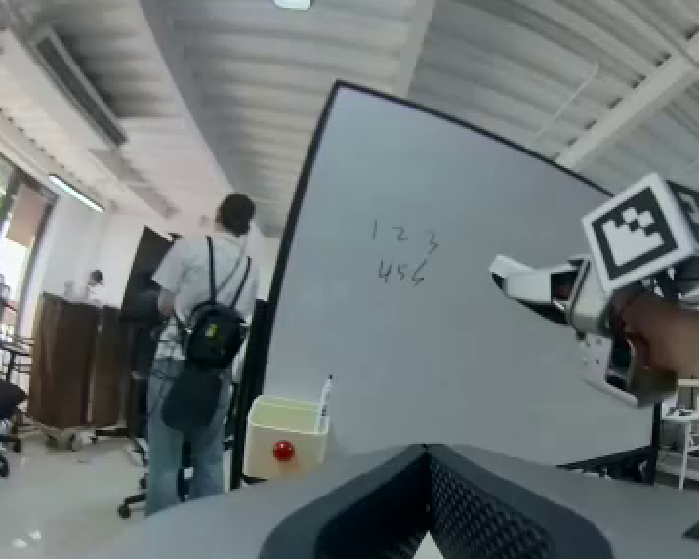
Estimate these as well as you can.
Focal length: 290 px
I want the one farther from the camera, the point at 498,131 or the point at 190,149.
point at 190,149

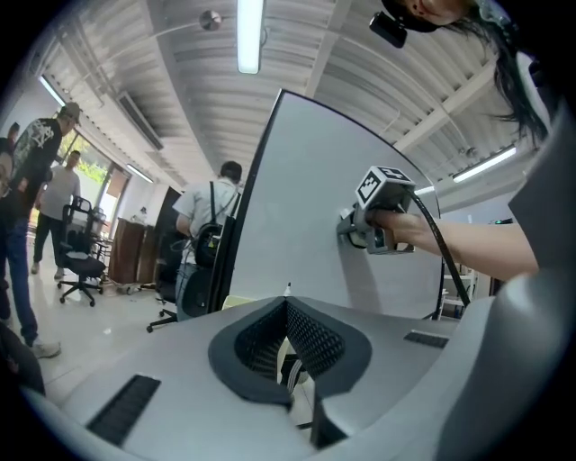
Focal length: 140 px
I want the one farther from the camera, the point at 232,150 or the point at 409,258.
point at 232,150

